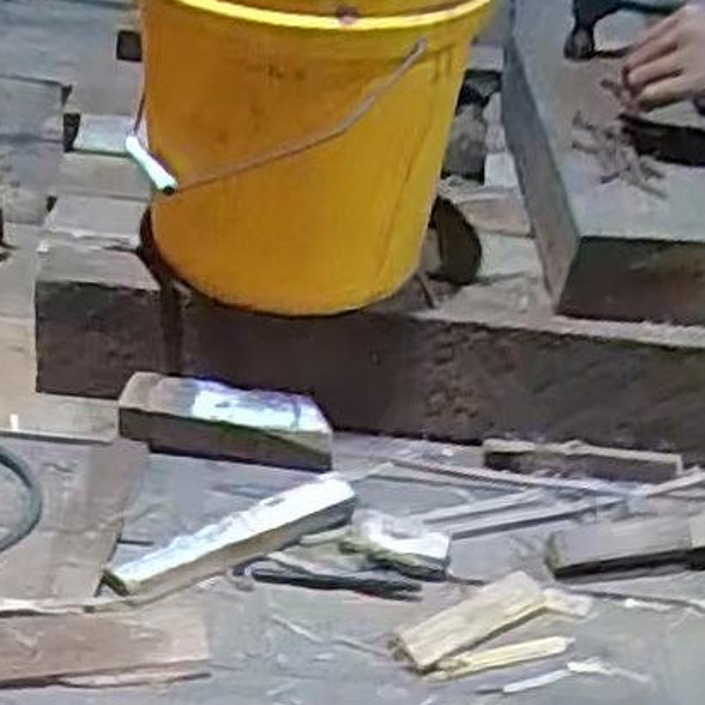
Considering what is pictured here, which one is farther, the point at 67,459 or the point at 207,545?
the point at 67,459

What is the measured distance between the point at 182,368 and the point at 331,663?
0.317 m

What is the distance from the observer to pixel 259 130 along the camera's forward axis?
848 mm

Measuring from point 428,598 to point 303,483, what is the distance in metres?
0.139

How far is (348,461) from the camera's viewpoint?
0.938 m

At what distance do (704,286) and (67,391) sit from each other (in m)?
0.531

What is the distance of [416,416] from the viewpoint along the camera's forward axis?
984mm

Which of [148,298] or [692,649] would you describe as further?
[148,298]

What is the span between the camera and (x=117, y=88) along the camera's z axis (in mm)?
1215

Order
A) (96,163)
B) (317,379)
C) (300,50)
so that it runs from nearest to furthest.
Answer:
(300,50) < (317,379) < (96,163)

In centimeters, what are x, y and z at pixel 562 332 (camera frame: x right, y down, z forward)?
(16.5, -1.4, 94.0)

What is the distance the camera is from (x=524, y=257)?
1026mm

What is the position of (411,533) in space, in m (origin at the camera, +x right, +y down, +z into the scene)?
(0.045, 0.138, 0.878)

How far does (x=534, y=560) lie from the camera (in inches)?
34.35

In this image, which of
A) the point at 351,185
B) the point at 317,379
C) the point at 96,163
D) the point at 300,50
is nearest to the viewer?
the point at 300,50

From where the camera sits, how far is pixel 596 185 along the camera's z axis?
955 mm

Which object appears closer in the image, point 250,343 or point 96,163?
point 250,343

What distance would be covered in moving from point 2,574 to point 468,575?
0.343 meters

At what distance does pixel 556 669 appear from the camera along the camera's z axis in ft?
2.610

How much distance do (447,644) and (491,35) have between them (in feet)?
2.575

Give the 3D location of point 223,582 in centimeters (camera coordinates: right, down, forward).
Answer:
(-9.3, 16.7, 81.9)

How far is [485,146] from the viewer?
111.0 centimetres

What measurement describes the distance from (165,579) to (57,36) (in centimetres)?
112.0
